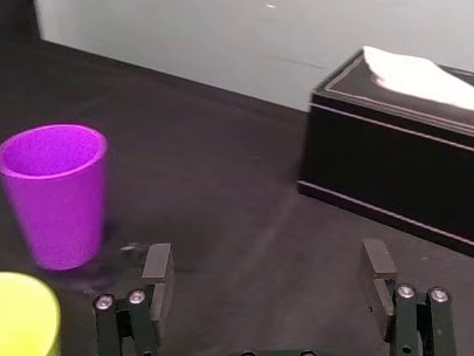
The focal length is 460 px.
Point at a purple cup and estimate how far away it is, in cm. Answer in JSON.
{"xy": [49, 165], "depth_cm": 32.2}
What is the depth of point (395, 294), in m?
0.154
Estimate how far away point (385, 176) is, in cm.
34.5
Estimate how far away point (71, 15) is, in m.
1.042
